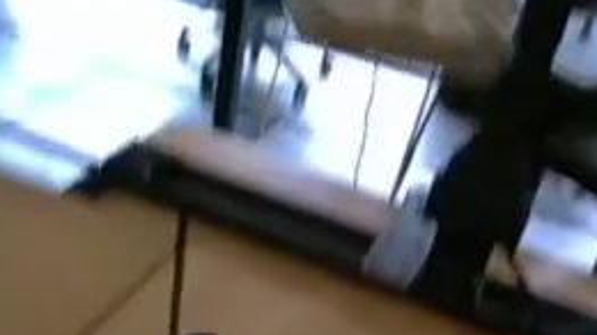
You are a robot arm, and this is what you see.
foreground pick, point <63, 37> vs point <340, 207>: point <340, 207>
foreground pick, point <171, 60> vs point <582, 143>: point <582, 143>
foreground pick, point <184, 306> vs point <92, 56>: point <184, 306>
